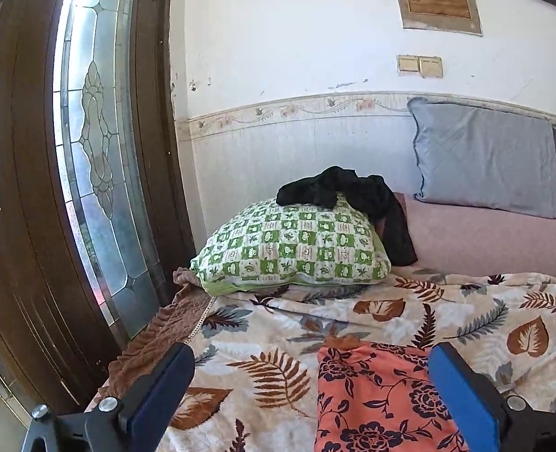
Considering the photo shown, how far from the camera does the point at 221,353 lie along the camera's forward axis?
539mm

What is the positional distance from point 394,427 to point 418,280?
1.691 feet

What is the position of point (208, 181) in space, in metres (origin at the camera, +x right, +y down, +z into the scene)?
(-0.330, -0.215, 1.290)

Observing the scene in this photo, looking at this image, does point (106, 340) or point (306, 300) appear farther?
point (106, 340)

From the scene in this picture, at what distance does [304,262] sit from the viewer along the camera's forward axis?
0.681 meters

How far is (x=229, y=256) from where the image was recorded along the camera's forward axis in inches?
27.72

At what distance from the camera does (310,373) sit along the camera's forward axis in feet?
1.498

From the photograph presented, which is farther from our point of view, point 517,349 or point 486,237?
point 486,237

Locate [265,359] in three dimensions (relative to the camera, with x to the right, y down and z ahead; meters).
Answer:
(-0.029, 0.262, 0.508)

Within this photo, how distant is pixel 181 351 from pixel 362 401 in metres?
0.350

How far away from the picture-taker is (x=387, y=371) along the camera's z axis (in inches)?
15.48

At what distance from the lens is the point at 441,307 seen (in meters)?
0.568

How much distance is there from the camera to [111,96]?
32.63 inches

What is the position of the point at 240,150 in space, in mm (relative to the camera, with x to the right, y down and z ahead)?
(-166, -331, 1181)

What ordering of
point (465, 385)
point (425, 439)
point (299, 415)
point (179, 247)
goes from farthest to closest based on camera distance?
point (179, 247), point (299, 415), point (425, 439), point (465, 385)

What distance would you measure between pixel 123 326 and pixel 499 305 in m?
1.255

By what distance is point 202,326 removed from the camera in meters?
0.631

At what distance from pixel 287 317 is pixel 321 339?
0.347 ft

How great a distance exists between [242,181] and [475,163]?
936 millimetres

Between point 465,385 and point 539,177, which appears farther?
point 539,177

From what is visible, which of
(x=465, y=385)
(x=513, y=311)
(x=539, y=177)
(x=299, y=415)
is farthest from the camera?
(x=539, y=177)

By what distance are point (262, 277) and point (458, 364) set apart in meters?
0.632

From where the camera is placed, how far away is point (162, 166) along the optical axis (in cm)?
112.8
